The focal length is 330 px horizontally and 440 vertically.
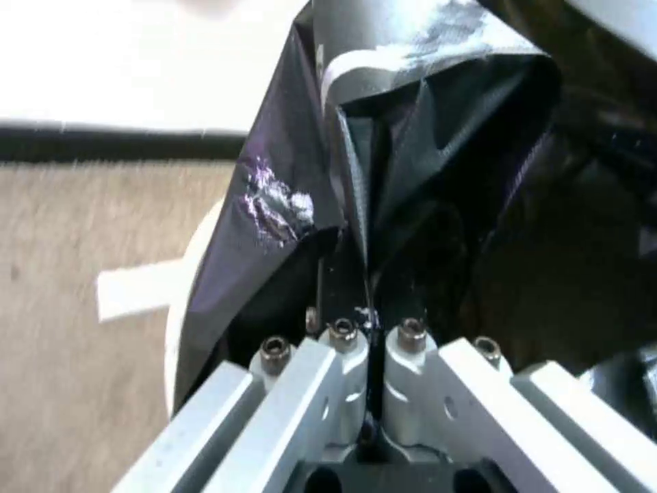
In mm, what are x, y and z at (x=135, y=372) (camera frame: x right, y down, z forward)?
(-243, 117, 422)

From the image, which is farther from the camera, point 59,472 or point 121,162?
point 121,162

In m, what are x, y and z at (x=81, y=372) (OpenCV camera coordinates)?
(-0.296, 0.112, 0.400)

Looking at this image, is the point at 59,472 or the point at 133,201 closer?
the point at 59,472

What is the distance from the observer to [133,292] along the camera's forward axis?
0.462 metres

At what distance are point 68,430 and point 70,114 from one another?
0.321 meters

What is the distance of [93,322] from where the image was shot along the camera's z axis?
1.404 feet

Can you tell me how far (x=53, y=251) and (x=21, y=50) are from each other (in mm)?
188

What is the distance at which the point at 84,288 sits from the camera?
1.447ft

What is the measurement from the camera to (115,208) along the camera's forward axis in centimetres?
50.3

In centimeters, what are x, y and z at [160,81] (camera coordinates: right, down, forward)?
(-24.6, -18.7, 49.2)

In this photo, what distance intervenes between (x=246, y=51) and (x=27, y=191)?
34.3 cm

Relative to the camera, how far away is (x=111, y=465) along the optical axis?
0.376 meters

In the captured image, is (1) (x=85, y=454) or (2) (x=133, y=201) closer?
(1) (x=85, y=454)

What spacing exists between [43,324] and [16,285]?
54mm

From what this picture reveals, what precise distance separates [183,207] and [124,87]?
15.2 centimetres

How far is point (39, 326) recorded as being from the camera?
1.329 feet

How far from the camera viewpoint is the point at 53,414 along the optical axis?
37.5 cm

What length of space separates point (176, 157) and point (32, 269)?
23.8cm

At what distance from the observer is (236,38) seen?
0.493 metres

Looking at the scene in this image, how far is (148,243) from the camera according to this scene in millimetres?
499
